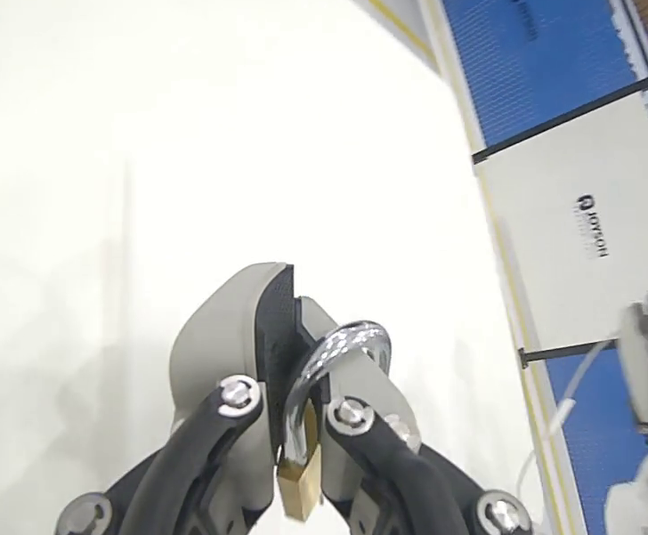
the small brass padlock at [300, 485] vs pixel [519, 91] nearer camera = small brass padlock at [300, 485]
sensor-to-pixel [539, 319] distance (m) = 2.8
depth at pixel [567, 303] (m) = 2.7
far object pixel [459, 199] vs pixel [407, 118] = pixel [459, 199]
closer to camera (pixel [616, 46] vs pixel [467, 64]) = pixel [616, 46]
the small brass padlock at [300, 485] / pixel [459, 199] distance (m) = 0.4
